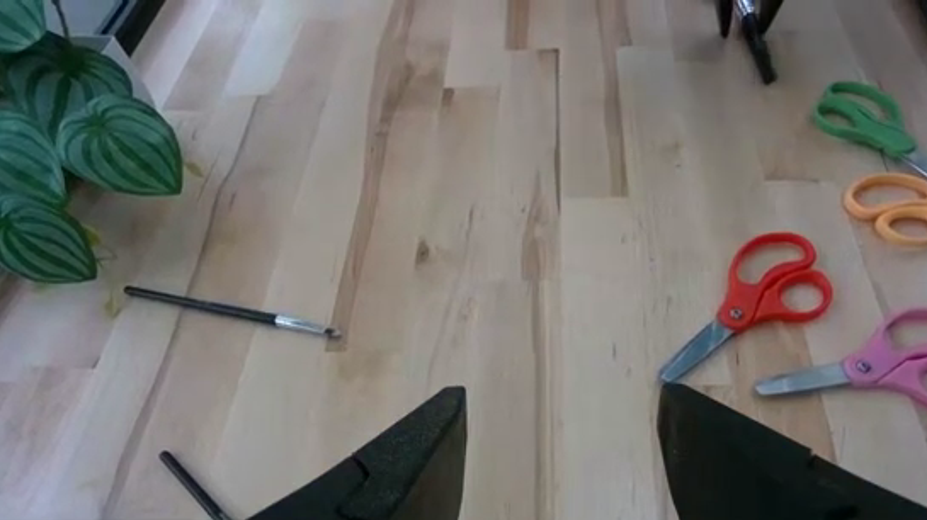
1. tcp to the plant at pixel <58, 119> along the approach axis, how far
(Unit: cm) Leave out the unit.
23
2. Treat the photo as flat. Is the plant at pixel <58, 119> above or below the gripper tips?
above
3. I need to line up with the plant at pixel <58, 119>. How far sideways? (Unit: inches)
left: 11
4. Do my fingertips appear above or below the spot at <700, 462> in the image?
above
